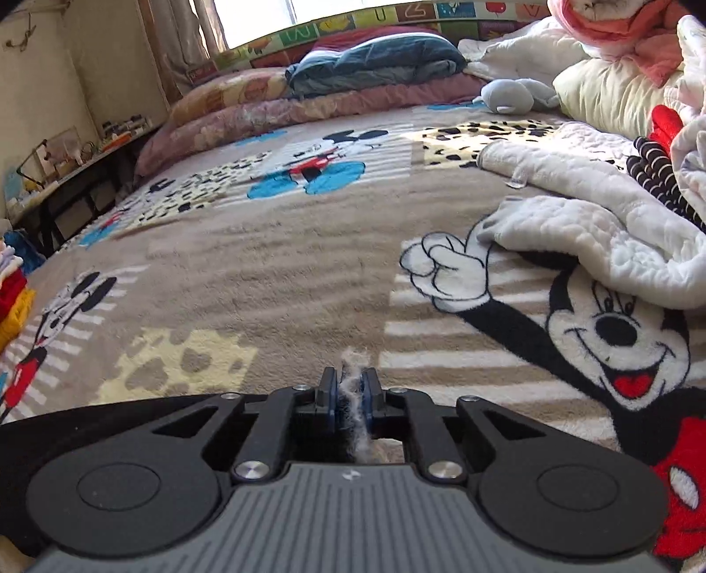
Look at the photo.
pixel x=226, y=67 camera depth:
119.4 cm.
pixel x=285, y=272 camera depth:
26.5 cm.
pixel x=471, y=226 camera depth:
25.5 cm.
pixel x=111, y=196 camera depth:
172.5 cm.
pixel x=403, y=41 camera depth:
77.7 cm.
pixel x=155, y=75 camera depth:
128.1 cm.
